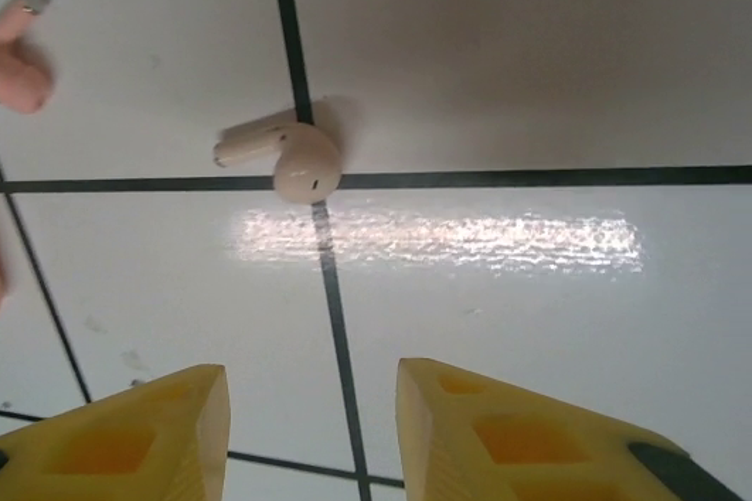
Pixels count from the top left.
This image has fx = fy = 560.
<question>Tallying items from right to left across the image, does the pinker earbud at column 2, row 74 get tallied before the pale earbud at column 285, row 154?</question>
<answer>no</answer>
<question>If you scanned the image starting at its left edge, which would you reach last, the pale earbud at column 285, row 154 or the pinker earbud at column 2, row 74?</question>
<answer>the pale earbud</answer>
